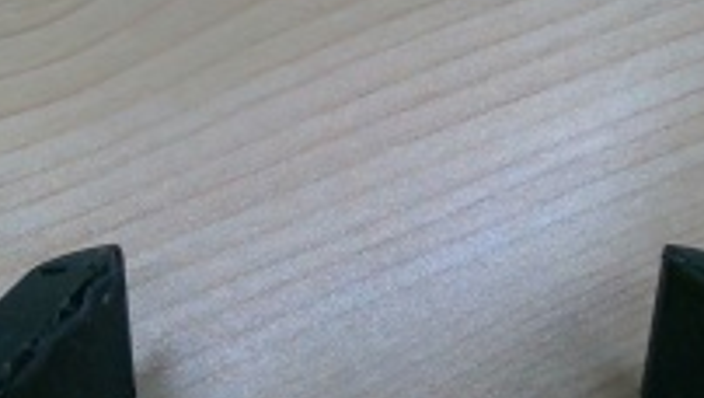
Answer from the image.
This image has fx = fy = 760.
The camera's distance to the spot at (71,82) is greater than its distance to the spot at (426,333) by 23 mm.
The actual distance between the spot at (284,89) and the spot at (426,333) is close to 51 mm.
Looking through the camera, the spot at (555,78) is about 137 mm away.
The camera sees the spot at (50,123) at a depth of 128 mm.
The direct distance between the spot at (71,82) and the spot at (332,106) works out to 47 mm.
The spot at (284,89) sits 134 mm from the camera.
